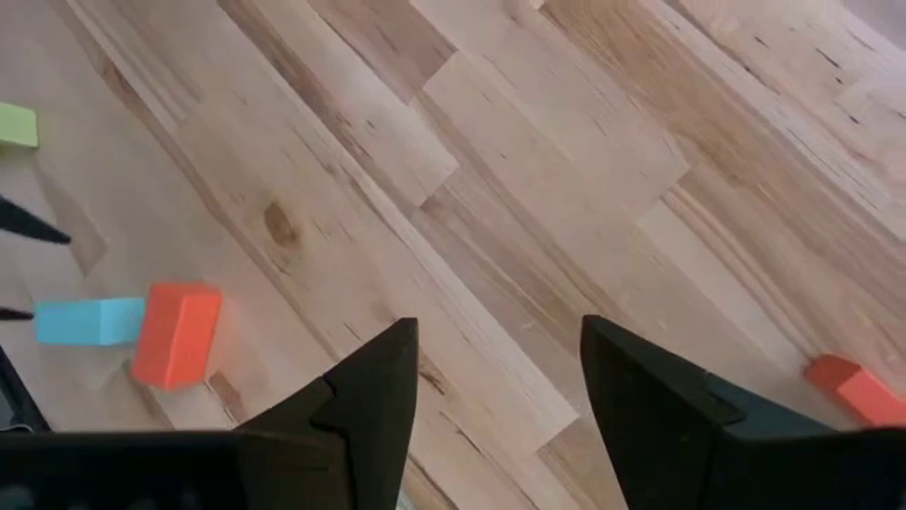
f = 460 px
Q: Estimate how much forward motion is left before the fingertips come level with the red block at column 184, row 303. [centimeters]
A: 15.5cm
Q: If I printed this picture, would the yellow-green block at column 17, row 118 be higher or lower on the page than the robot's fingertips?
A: higher
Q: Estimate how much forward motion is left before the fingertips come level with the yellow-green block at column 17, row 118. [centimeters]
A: 25.9cm
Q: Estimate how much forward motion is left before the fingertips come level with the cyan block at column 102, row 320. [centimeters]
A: 16.4cm
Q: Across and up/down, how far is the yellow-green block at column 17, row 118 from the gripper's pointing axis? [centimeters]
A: 34.5cm to the left / 3.3cm up
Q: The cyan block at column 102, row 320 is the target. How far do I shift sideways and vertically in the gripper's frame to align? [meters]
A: 0.244m to the left / 0.087m down
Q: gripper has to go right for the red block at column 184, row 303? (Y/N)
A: N
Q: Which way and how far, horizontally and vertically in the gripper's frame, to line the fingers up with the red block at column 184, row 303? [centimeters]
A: 18.1cm to the left / 7.0cm down
